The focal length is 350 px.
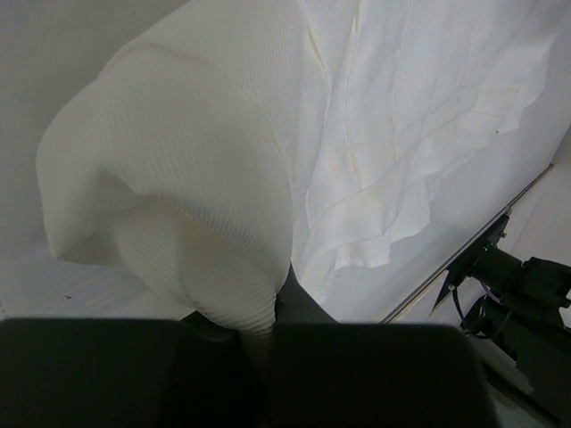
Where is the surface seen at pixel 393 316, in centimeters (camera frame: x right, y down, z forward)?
(14.0, 12.9, 45.6)

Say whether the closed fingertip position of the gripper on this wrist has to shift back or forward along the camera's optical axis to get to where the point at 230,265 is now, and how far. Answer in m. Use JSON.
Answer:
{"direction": "back", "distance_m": 0.065}

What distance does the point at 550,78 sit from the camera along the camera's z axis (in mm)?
412

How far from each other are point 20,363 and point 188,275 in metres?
0.049

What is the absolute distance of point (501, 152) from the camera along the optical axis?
1.408 feet

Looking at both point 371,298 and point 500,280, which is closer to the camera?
point 371,298

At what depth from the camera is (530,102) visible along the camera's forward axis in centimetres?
40.1

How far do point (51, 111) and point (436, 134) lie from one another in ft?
0.868

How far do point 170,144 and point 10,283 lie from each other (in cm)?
9.2

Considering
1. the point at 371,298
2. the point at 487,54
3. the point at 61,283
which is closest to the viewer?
the point at 61,283

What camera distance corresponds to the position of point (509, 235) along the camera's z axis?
73.6 centimetres

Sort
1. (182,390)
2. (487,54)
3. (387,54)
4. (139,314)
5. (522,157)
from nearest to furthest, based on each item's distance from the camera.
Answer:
1. (182,390)
2. (139,314)
3. (387,54)
4. (487,54)
5. (522,157)

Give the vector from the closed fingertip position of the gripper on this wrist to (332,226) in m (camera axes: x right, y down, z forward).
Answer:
(0.038, -0.011, 0.092)

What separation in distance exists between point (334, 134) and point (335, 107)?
0.051 feet

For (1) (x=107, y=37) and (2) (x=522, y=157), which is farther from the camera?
(2) (x=522, y=157)

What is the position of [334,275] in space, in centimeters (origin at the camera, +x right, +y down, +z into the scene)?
(4.0, 4.8, 28.6)

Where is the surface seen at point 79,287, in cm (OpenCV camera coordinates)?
(-8.3, 2.8, 14.0)

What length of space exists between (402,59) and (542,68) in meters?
0.279

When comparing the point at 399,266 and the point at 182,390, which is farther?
the point at 399,266

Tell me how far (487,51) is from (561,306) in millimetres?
392

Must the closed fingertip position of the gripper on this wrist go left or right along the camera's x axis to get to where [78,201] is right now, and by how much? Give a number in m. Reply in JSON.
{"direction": "left", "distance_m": 0.045}

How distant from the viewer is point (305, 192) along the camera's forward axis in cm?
20.2

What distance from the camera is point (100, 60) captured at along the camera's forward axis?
108mm

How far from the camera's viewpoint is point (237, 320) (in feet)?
0.253

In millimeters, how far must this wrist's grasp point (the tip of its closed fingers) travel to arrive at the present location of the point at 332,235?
105

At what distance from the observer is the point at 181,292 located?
0.262 ft

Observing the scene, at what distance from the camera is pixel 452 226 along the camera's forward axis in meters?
0.448
